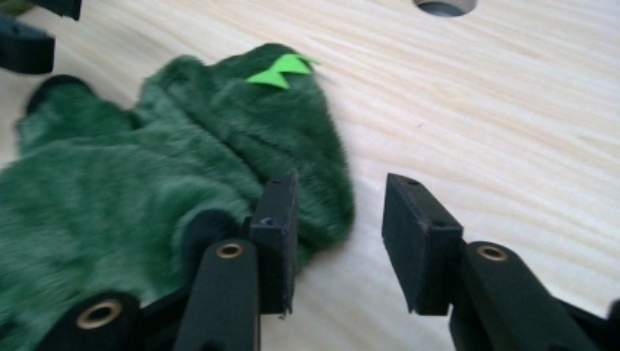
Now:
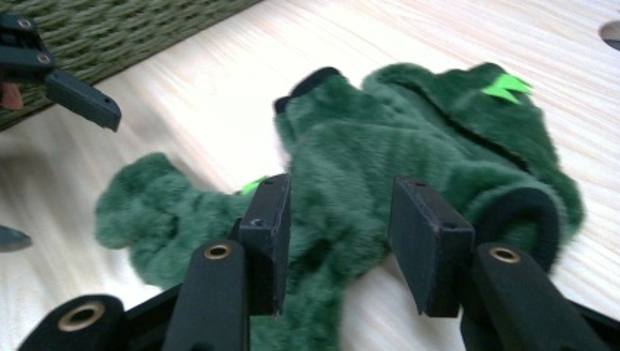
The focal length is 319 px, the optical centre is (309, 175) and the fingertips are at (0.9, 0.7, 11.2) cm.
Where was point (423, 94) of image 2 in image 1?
[194, 91]
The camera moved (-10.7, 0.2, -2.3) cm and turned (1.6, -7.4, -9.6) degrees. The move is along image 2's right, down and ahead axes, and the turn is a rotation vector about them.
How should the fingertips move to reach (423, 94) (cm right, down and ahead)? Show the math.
Match in image 1: (194, 91)
Lens distortion: small
Without the rotation = (194, 91) rotated by (-1.6, 7.4, 9.6) degrees = (253, 89)
Shift in x = 253 - 423 = -170 px
Pixels from centre = 253 - 309 = -56 px
Depth = (focal length × move right - pixels from centre × move ahead) / shift = (319 × (-10.7) - (-56) × (-2.3)) / (-170) = (-3413.3 - 128.8) / (-170) = -3542.1 / (-170) = 20.8 cm
Right of the camera = (x - centre x) × depth / focal length = (423 - 309) × 20.8 / 319 = 7.4 cm
Down from the camera = (y - centre y) × depth / focal length = (94 - 175) × 20.8 / 319 = -5.3 cm
Offset = (right, down, depth) - fingertips = (7.4, -5.3, 20.8) - (0.9, 0.7, 11.2) = (6.5, -6.0, 9.6) cm
If I closed now, would that point be between the fingertips? no
